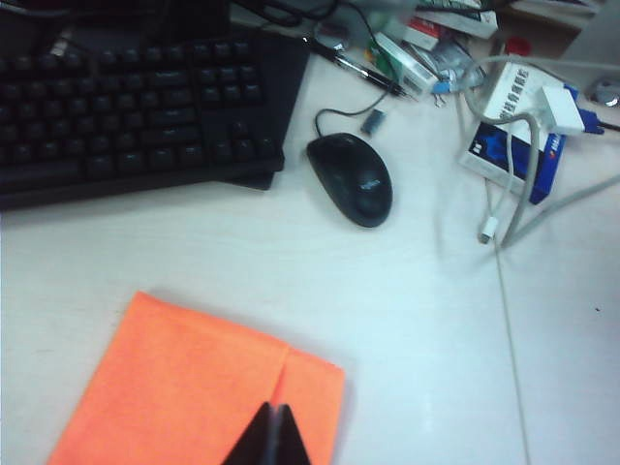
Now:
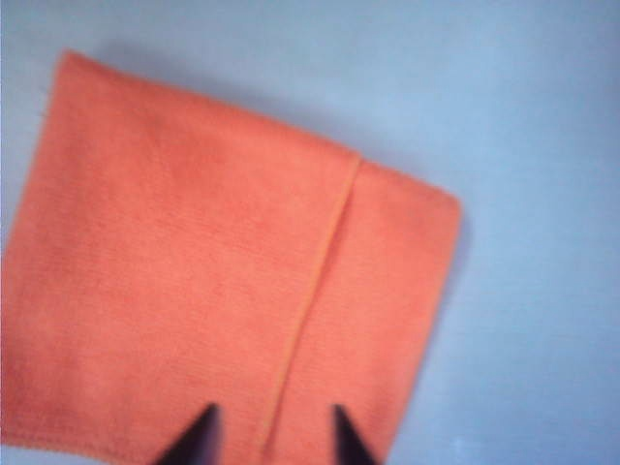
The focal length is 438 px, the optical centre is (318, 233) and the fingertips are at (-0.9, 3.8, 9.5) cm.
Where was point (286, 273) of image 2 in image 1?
[245, 415]
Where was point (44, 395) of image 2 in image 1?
out of view
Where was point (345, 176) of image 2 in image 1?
[281, 357]
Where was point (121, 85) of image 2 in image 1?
[165, 309]
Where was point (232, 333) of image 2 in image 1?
[209, 458]
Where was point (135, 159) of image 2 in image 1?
[166, 347]
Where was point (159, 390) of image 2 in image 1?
out of view
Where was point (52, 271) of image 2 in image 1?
[109, 413]
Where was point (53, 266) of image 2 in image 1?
[110, 409]
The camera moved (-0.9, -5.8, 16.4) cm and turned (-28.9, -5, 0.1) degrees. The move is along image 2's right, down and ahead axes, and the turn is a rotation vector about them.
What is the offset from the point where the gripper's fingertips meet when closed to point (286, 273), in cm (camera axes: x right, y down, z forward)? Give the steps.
In image 1: (245, 415)
Lens distortion: small
Without the rotation = (245, 415) rotated by (28.9, 5, -0.1) degrees = (288, 184)
Shift in y = 184 - 273 = -89 px
Pixels from centre = 184 - 233 = -49 px
Depth = (focal length * move down - pixels from centre * move ahead) / shift = (438 * (-5.8) - (-49) * 16.4) / (-89) = (-2540.4 - (-803.6)) / (-89) = -1736.8 / (-89) = 19.5 cm
Right of the camera = (x - centre x) * depth / focal length = (286 - 318) * 19.5 / 438 = -1.4 cm
Down from the camera = (y - centre y) * depth / focal length = (273 - 233) * 19.5 / 438 = 1.8 cm
Offset = (right, down, depth) - fingertips = (-1.4, 1.8, 19.5) - (-0.9, 3.8, 9.5) = (-0.5, -2.0, 10.0) cm
If I closed now, would that point be between the fingertips? no
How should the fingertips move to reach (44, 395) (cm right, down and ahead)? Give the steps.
In image 1: out of view, so can't triangulate
Estimated depth ~ 18.2 cm
Right of the camera = (x - centre x) * depth / focal length = (44 - 318) * 18.2 / 438 = -11.4 cm
Down from the camera = (y - centre y) * depth / focal length = (395 - 233) * 18.2 / 438 = 6.7 cm
Offset = (right, down, depth) - fingertips = (-11.4, 6.7, 18.2) - (-0.9, 3.8, 9.5) = (-10.5, 2.9, 8.7) cm
If I closed now, would that point be between the fingertips? no
